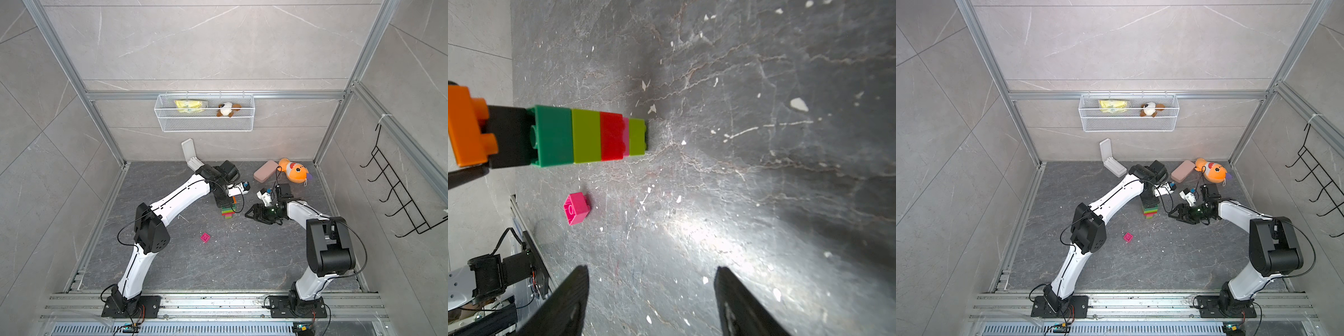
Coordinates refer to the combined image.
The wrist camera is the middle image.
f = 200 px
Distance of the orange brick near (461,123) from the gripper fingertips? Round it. 11 centimeters
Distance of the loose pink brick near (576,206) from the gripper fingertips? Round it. 21 centimeters
